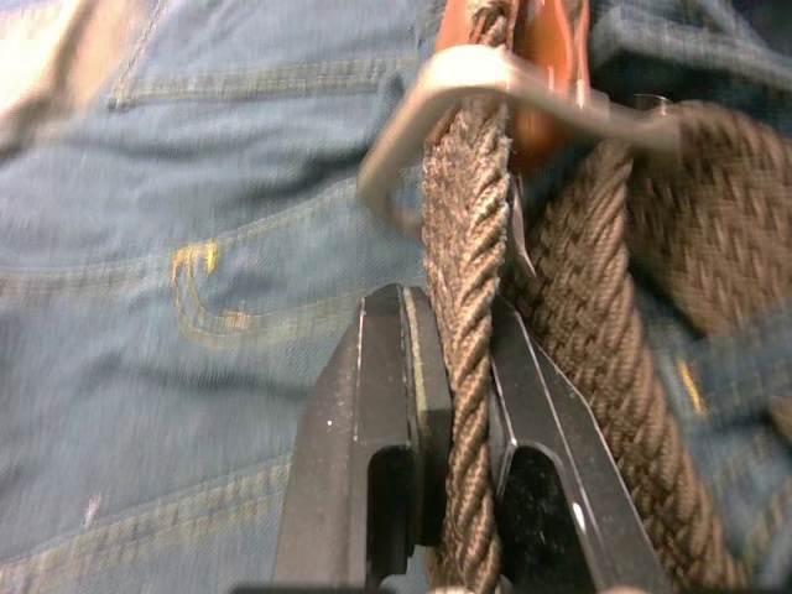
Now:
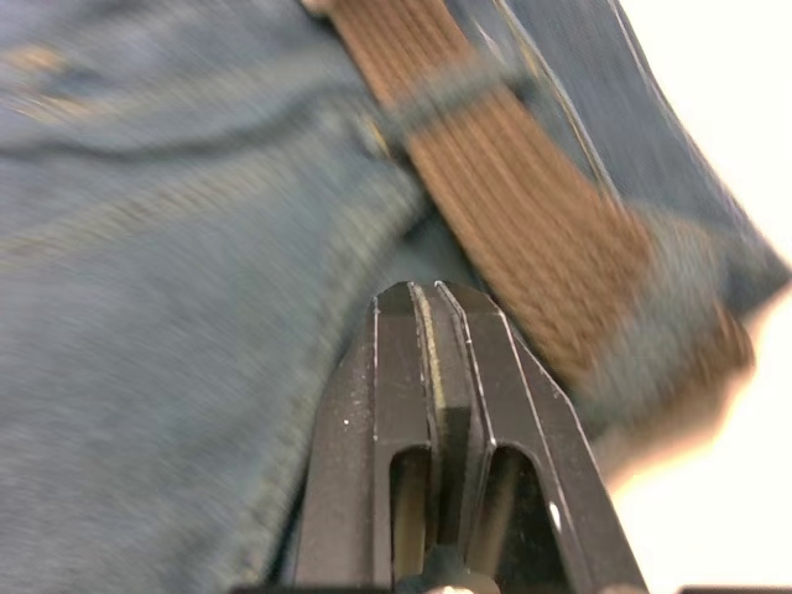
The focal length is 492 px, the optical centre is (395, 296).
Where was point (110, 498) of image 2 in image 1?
out of view
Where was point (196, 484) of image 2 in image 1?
out of view
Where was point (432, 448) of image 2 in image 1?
on the gripper
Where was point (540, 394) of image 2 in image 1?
on the gripper
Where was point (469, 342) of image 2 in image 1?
moved
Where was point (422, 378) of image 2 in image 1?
moved
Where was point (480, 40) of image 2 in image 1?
out of view
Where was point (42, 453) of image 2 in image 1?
out of view
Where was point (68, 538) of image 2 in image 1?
out of view
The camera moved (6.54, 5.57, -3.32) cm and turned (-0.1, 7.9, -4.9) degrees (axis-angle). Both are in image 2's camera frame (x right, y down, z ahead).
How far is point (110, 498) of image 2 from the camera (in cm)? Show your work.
Match in image 1: out of view, so can't triangulate
Depth by eye ≈ 8.4 cm
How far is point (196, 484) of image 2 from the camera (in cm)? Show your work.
Match in image 1: out of view, so can't triangulate
Depth by eye ≈ 8.3 cm
